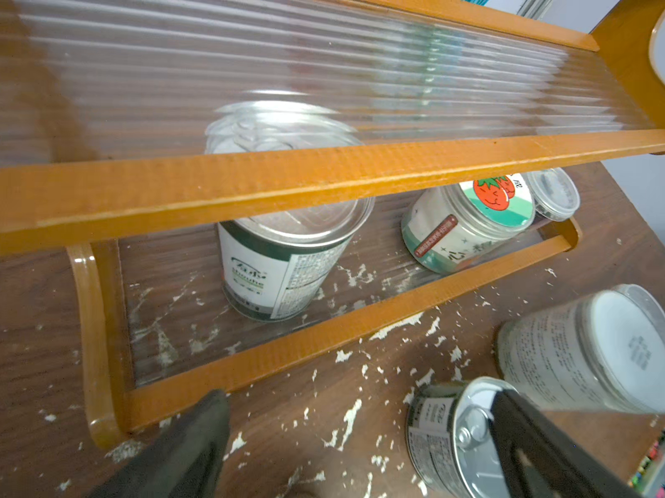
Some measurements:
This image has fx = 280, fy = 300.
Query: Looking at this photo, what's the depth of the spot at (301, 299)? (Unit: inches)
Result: Approx. 7.1 inches
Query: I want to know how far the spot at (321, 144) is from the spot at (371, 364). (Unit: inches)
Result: Approx. 7.1 inches
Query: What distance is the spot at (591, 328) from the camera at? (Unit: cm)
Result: Approx. 19.1 centimetres
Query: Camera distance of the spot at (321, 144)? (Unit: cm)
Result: Approx. 12.2 centimetres
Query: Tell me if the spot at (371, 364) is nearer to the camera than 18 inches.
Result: Yes
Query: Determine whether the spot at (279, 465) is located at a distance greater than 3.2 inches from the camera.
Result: Yes
